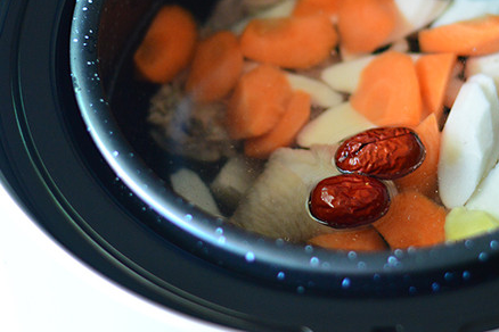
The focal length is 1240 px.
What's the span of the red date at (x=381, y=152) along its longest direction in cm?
3.3cm

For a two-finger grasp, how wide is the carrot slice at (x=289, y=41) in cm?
2.1cm

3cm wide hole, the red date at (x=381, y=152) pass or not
yes

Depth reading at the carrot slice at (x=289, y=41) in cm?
51.1cm

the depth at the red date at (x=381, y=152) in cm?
44.7cm

